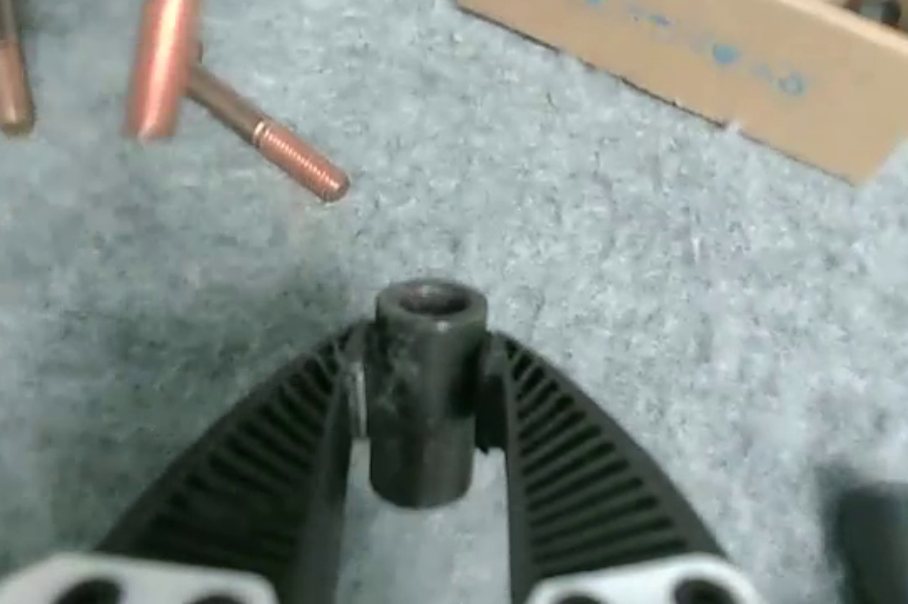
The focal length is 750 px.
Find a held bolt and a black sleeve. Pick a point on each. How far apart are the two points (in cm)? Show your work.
Held bolt: pixel (169, 0), depth: about 12.6 cm
Black sleeve: pixel (423, 379), depth: about 11.4 cm
Gap in the image plane: about 7.4 cm
Depth gap = 12.6 - 11.4 = 1.2 cm
Total distance = sqrt(gap in the image plane^2 + depth gap^2) = sqrt(7.4^2 + 1.2^2) = 7.5 cm
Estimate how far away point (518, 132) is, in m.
0.24
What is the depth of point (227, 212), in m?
0.20
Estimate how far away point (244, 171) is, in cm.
21.5
